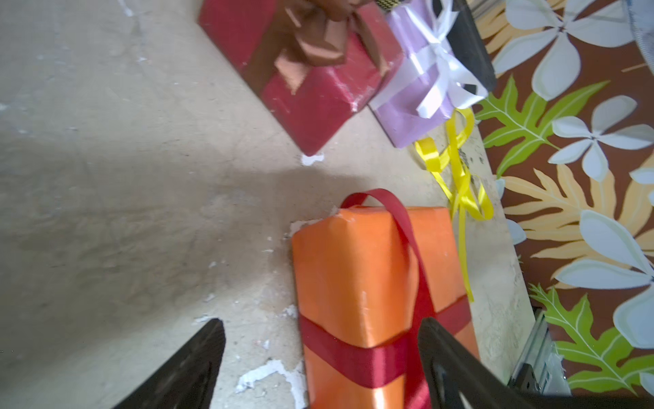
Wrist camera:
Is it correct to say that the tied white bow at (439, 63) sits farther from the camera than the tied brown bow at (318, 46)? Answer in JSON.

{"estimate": "yes"}

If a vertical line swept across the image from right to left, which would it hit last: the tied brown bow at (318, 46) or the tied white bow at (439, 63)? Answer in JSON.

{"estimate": "the tied brown bow"}

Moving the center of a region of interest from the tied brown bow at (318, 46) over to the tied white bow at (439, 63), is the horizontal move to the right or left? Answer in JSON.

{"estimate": "right"}

